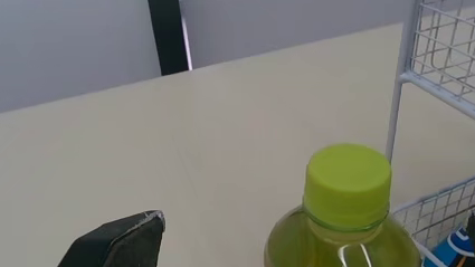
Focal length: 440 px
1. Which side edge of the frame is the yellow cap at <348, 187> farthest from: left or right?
left
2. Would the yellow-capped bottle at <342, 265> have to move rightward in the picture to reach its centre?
no
